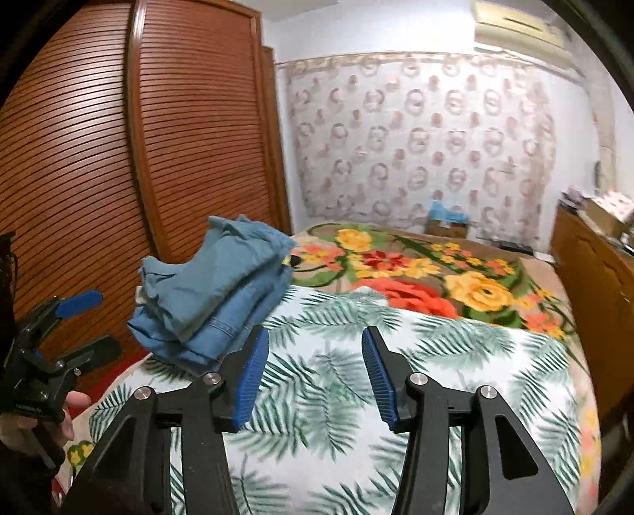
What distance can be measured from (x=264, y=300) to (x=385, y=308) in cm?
20.3

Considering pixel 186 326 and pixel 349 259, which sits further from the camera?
pixel 349 259

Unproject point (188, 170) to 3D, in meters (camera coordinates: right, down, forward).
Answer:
(-0.466, -0.386, 0.782)

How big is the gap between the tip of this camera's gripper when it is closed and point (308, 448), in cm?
17.8

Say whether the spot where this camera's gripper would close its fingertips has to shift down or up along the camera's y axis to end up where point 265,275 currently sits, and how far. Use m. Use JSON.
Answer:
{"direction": "up", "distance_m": 0.036}

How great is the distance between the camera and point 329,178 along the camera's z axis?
207.9 cm

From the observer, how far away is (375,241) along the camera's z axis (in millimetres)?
1263

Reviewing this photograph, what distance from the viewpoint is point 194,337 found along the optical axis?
29.1 cm

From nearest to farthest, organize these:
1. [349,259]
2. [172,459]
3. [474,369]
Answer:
[172,459]
[474,369]
[349,259]

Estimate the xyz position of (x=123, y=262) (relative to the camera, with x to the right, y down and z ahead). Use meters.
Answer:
(-0.624, -0.040, 0.645)

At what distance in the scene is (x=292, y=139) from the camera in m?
2.02

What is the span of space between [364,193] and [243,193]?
1.23 meters

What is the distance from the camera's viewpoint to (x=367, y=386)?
0.29 meters

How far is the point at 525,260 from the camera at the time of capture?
1014 millimetres

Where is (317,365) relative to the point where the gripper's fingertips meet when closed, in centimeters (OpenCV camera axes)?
(0.4, 8.9, 19.8)

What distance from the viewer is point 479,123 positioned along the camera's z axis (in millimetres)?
1290

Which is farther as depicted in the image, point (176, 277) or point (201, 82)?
point (201, 82)

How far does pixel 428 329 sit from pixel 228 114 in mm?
1092

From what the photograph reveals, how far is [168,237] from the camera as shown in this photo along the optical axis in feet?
2.54

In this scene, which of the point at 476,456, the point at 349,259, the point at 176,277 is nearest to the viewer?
the point at 476,456

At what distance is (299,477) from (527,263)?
144.8 cm

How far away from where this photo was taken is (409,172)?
5.761 ft

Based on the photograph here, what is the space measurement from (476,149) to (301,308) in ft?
6.15

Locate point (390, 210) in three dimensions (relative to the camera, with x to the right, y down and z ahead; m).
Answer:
(0.645, -0.539, 1.982)

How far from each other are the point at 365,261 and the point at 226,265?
2.682ft

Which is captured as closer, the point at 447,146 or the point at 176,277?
the point at 176,277

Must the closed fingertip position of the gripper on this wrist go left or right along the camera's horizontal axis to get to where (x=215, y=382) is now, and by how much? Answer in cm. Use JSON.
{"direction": "left", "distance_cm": 3.4}
